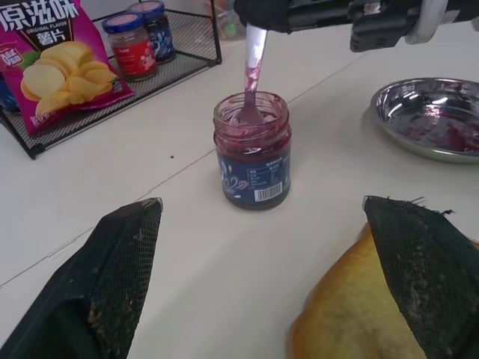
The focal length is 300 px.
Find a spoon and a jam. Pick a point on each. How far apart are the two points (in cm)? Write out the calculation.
Spoon: pixel (248, 115), depth ≈ 20.7 cm
Jam: pixel (253, 151), depth ≈ 20.5 cm
Difference across the image ≈ 2.5 cm
Depth difference = 20.7 - 20.5 = 0.2 cm
Straight-line distance = √(difference across the image² + depth difference²) = √(2.5² + 0.2²) = 2.5 cm
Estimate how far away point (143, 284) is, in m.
0.080
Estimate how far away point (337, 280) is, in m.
0.172
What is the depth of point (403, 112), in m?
0.314
